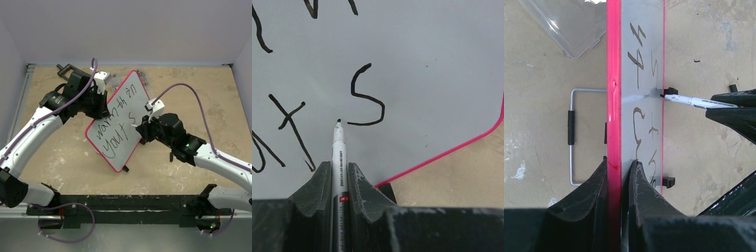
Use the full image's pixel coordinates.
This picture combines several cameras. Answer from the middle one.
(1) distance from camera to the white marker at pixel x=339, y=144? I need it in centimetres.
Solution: 15.2 centimetres
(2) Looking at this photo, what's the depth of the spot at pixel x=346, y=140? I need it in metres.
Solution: 0.212 metres
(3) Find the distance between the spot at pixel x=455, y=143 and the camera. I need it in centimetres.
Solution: 26.4 centimetres
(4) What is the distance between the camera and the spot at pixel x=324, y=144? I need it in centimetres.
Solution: 20.6 centimetres
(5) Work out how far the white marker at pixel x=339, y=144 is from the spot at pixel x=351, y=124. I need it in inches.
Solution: 2.1 inches
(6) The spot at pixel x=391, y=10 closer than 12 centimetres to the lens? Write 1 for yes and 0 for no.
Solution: 0
